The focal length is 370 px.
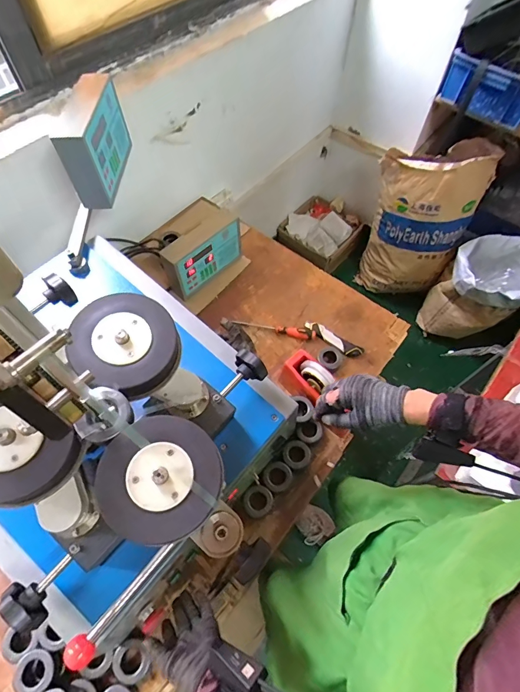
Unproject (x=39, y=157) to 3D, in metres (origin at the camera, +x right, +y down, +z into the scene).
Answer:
(-0.464, -0.398, 0.790)

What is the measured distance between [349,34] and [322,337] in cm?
115.0

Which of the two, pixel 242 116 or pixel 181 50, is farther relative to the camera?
pixel 242 116

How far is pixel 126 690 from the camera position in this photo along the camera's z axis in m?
0.62

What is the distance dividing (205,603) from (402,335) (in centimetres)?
74.5

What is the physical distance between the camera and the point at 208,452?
0.43m

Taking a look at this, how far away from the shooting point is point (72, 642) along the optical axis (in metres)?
0.42

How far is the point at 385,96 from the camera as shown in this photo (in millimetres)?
1370

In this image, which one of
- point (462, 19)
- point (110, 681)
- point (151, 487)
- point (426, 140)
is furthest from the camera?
point (426, 140)

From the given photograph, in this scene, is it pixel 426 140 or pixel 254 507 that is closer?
pixel 254 507

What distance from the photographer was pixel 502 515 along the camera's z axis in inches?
11.09

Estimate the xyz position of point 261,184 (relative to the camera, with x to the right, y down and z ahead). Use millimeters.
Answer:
(7, -626, 1455)

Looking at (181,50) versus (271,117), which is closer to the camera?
(181,50)

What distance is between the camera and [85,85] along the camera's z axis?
0.75m

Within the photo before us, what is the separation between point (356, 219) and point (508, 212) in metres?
0.79

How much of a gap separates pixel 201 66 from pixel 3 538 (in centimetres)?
107.9

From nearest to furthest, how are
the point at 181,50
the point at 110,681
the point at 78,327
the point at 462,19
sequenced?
the point at 78,327 < the point at 110,681 < the point at 181,50 < the point at 462,19

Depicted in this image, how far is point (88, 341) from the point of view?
0.46 m

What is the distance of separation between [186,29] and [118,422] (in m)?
1.02

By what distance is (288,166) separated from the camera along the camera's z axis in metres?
1.66

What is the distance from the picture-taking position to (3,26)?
684mm

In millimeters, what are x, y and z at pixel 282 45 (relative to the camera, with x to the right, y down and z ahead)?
(66, -868, 1082)

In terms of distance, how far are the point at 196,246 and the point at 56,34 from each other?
492 millimetres
